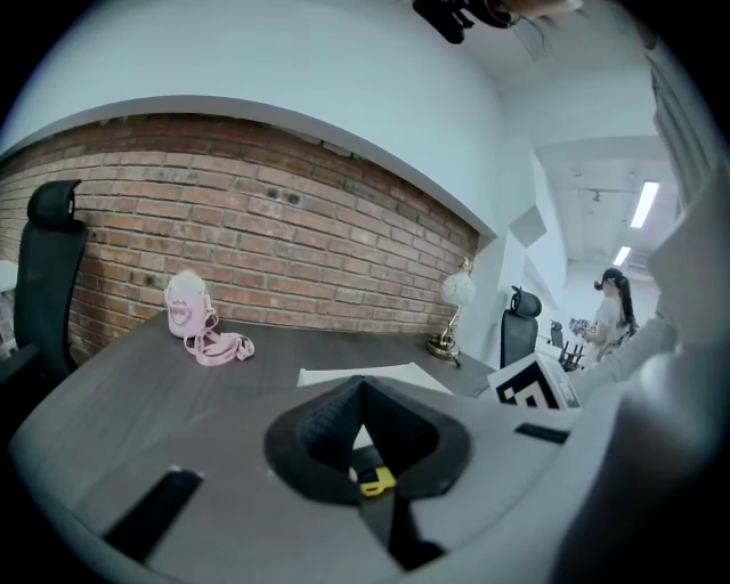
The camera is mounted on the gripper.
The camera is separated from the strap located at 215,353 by 305 mm.
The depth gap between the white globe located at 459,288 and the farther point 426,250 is 225 mm.
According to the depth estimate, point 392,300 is 768 mm from the camera.
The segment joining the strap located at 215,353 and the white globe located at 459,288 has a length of 748 mm.
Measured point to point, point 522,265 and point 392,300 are 1069 mm apart.
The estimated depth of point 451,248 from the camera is 883 mm.
